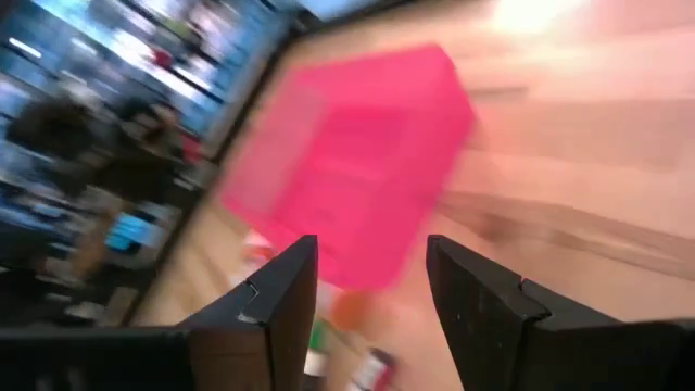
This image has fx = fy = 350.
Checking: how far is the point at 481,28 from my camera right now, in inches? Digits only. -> 12.6
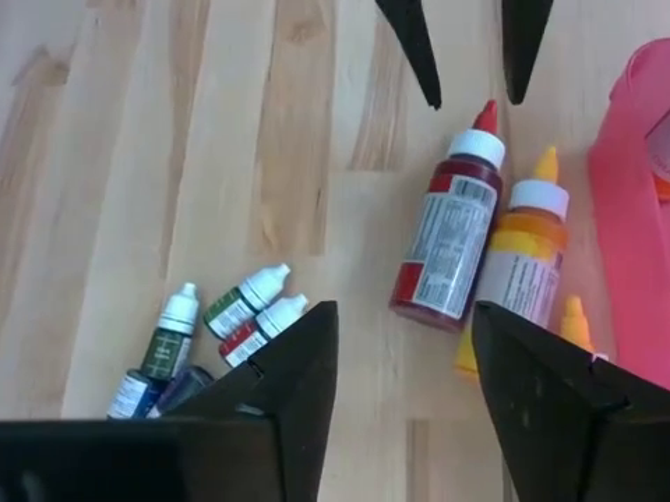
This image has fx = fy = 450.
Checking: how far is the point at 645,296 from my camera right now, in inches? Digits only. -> 6.7
